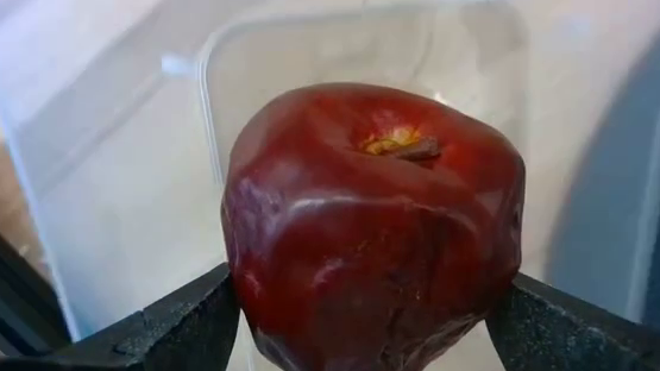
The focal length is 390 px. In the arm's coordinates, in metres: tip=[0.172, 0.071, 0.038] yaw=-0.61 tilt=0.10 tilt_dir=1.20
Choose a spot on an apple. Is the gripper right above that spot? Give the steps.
Apple: pixel (374, 237)
Spot straight below the gripper: (362, 278)
Error right in the image ≈ 0.000 m
Error up in the image ≈ 0.023 m
Image right, in the arm's axes = (cos(yaw), sin(yaw)) = (cos(-0.61), sin(-0.61)) = (0.820, -0.573)
Image up, in the arm's axes = (-sin(yaw), cos(yaw)) = (0.573, 0.820)
Move = error right * image right + error up * image up = 0.000 * (0.820, -0.573) + 0.023 * (0.573, 0.820) = (0.013, 0.019) m
New position = tip + move = (0.172, 0.071) + (0.013, 0.019) = (0.185, 0.090) m
Length of the move = sqrt(0.013^2 + 0.019^2) = 0.023 m
Lined up (within 0.02 m)? 0.023 >= 0.02, so no
